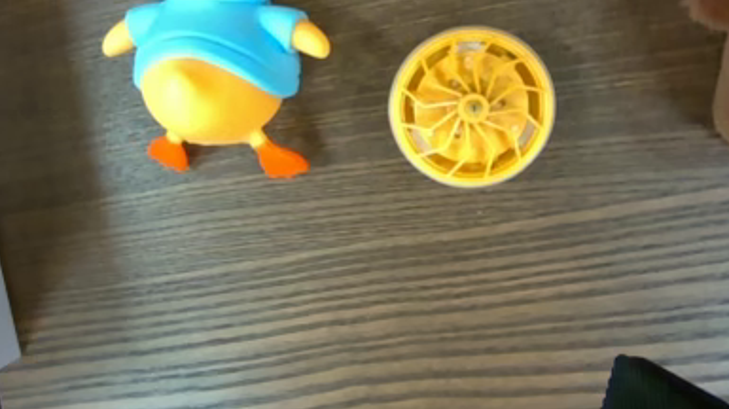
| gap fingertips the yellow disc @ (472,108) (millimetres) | 123 |
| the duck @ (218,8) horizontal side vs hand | left |
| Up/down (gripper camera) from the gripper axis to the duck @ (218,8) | up |
